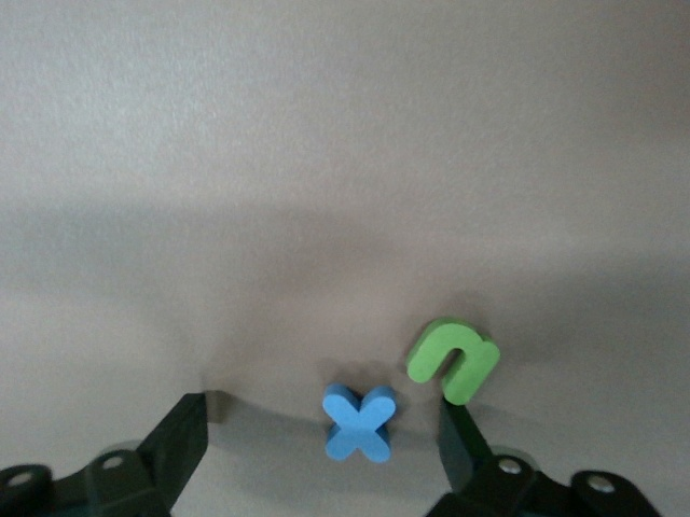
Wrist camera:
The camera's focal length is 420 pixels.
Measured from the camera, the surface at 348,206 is 0.135 m away.
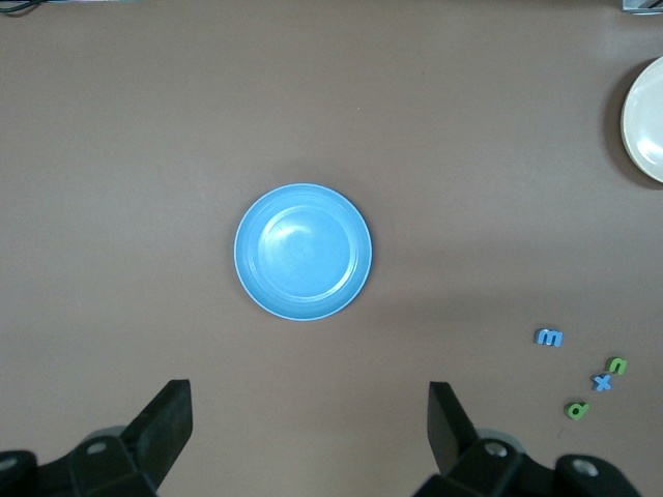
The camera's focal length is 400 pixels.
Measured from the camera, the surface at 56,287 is 0.600 m away.
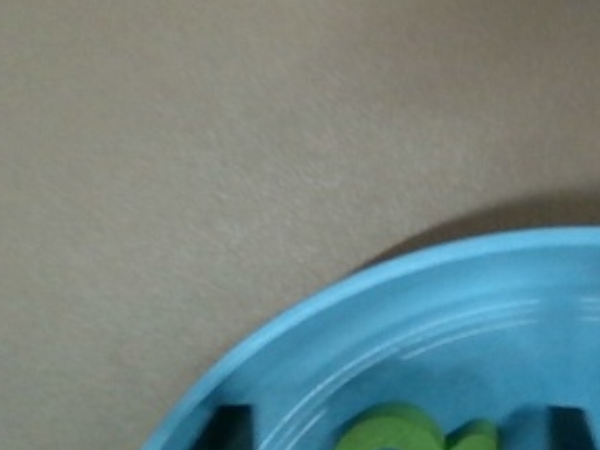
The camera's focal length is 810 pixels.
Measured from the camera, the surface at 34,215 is 0.193 m away.
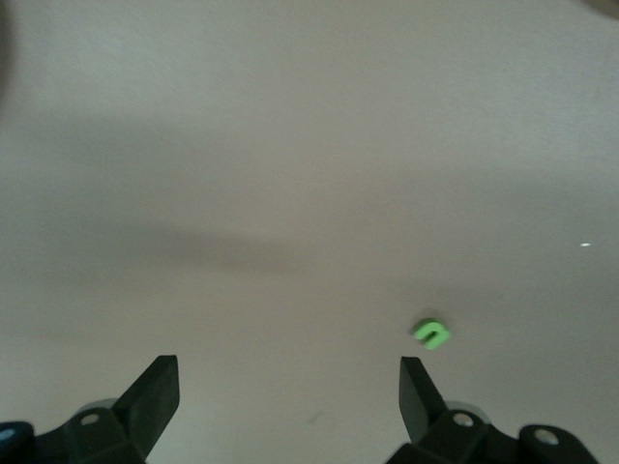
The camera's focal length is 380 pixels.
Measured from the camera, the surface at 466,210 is 0.305 m away.
